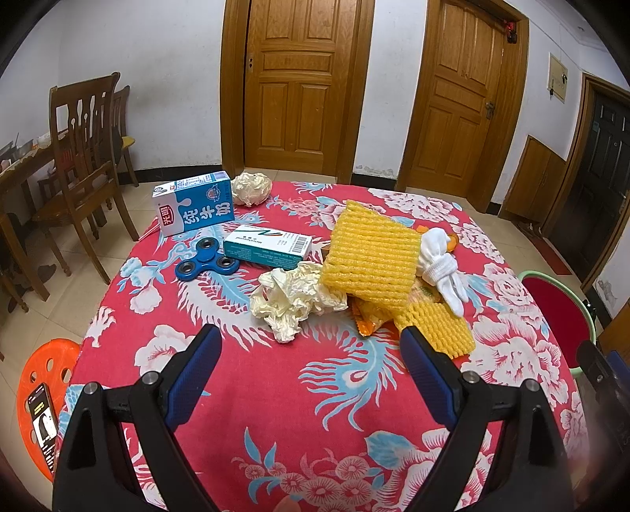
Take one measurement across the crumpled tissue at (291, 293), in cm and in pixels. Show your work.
Real size ≈ 4.7 cm
Edge pixels: (277, 268), (306, 318)
Apparent size = √((306 − 277)² + (318 − 268)²) = 58 px
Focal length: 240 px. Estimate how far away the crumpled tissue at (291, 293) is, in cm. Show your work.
Distance from the camera = focal length × real size ÷ apparent size = 240 × 4.7 ÷ 58 = 19.4 cm
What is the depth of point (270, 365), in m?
0.177
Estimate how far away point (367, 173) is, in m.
1.698
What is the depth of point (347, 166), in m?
1.669
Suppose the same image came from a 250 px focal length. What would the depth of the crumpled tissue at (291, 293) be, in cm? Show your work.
Distance from the camera = focal length × real size ÷ apparent size = 250 × 4.7 ÷ 58 = 20.3 cm
